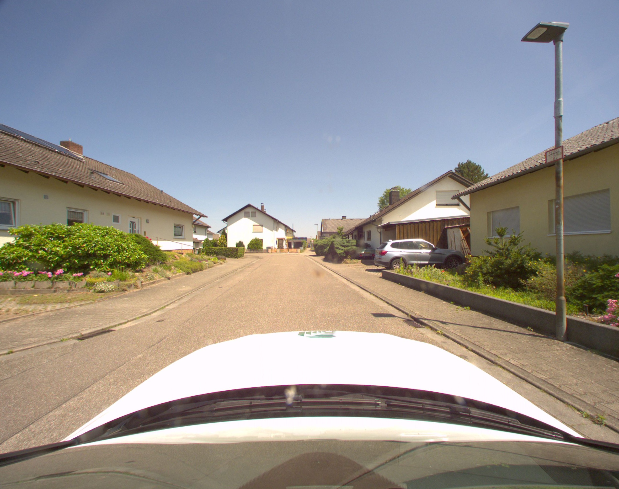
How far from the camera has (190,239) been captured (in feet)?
66.3

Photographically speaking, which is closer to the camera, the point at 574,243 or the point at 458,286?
the point at 458,286

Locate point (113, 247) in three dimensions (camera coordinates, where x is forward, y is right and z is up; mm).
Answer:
(8224, -7105, -166)

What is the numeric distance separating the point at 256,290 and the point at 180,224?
14.3 m

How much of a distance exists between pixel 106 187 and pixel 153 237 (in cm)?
448

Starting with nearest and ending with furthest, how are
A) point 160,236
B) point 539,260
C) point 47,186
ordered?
point 539,260
point 47,186
point 160,236

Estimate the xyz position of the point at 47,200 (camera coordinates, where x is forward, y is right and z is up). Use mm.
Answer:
(9556, -10997, 1729)

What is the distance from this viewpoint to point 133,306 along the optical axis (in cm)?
604

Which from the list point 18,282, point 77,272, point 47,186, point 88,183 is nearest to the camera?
point 18,282

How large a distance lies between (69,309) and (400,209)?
18586 millimetres

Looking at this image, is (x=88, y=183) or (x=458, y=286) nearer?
(x=458, y=286)

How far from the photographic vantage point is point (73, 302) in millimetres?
6224

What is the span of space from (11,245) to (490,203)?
19318mm

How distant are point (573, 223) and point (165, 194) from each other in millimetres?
26461

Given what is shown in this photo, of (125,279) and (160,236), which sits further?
(160,236)

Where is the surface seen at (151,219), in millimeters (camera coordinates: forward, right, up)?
(15498, -10863, 1590)

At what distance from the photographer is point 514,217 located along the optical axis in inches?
374

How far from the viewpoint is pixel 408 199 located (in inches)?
703

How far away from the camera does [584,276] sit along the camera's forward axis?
15.0 ft

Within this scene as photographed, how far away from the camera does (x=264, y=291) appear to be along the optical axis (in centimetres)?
755

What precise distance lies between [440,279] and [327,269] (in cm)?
799

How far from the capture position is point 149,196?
51.9ft

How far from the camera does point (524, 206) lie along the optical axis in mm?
8947
